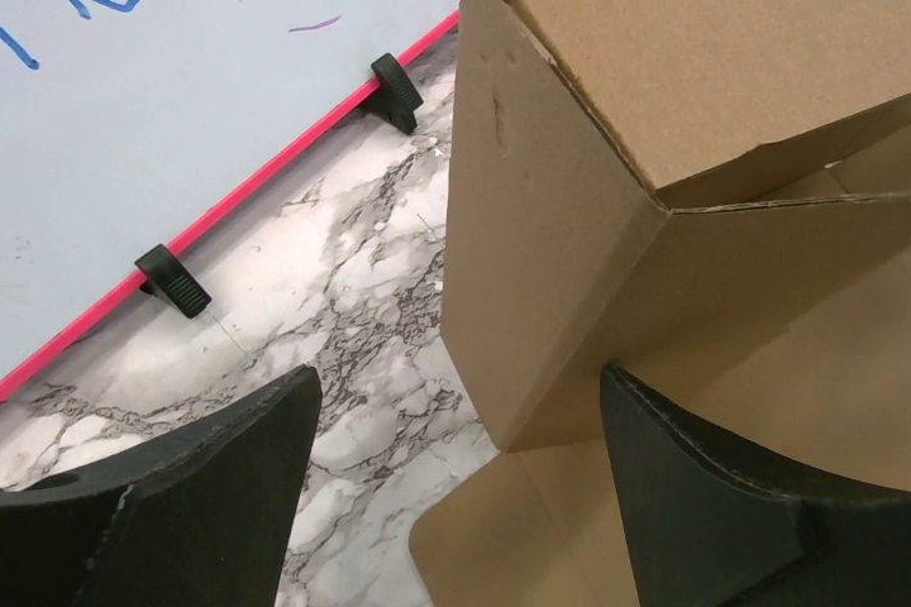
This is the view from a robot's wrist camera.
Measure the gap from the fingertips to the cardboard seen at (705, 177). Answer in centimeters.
The gap is 8.6 centimeters.
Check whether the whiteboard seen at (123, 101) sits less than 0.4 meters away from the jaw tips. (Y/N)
Y
